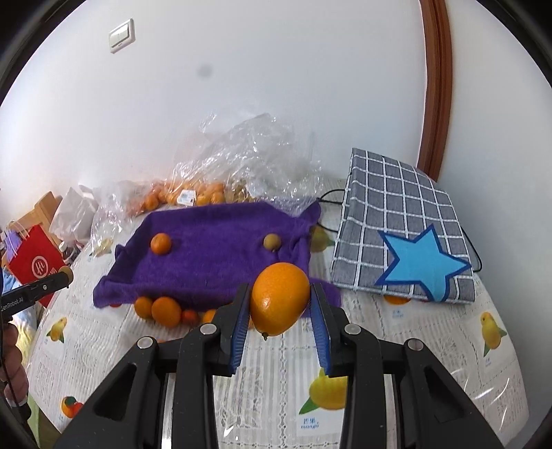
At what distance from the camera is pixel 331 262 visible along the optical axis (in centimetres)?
29.9

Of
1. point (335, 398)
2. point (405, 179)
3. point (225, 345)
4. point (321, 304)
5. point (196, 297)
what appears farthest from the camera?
point (405, 179)

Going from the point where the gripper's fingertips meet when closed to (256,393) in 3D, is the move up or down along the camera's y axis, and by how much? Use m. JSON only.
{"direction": "down", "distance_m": 0.130}

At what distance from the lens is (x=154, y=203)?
49.2cm

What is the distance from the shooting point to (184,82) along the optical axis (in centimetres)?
38.9

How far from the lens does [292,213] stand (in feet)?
1.163

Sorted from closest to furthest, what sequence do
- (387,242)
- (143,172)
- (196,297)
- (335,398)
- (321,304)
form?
1. (321,304)
2. (335,398)
3. (196,297)
4. (387,242)
5. (143,172)

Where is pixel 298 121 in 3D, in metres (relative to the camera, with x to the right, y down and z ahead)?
(0.045, -0.278, 0.464)

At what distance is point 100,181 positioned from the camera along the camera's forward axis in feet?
1.821

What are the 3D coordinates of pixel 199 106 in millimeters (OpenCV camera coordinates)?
(-200, -322, 434)

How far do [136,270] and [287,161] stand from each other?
348 mm

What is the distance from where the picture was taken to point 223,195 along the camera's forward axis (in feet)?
1.568

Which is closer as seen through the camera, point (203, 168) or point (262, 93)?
point (262, 93)

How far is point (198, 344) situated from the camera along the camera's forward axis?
0.064 metres

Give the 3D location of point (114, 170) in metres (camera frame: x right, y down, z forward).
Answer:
(-0.558, -0.219, 0.533)

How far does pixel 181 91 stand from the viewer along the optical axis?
0.403m

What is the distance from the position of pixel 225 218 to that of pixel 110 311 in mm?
286

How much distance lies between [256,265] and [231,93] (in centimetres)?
40.6

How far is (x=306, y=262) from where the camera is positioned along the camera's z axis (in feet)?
0.903

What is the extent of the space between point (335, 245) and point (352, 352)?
26.4cm

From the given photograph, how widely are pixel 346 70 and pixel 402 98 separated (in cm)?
16.4

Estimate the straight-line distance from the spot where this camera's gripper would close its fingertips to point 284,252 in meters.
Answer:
0.200

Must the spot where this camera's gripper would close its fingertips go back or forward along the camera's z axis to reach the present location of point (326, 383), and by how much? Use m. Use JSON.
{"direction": "forward", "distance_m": 0.051}

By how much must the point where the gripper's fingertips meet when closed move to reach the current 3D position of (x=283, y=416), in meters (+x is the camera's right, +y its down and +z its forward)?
(0.003, 0.143, 0.025)

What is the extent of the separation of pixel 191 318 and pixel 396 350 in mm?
244

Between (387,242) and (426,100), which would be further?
(426,100)

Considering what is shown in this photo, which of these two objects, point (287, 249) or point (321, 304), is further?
point (287, 249)
